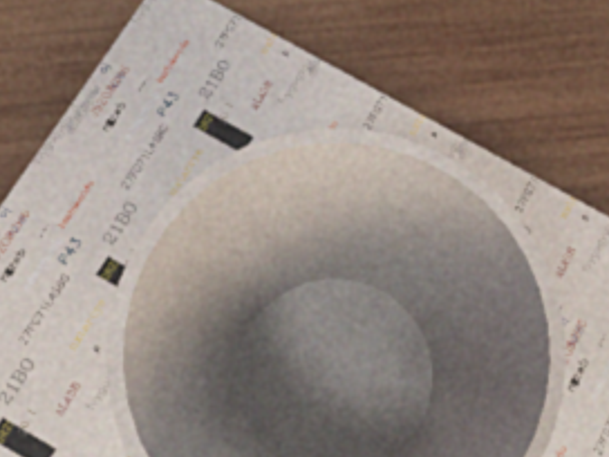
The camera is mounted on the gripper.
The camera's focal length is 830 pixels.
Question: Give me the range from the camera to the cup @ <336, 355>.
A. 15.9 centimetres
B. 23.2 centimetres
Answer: B

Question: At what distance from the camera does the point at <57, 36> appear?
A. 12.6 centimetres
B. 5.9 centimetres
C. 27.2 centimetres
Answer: C

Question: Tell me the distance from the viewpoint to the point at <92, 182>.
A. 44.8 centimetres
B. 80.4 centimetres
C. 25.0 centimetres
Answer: C

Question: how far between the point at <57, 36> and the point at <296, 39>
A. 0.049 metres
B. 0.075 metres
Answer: B

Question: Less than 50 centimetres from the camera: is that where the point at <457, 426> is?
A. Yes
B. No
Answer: A

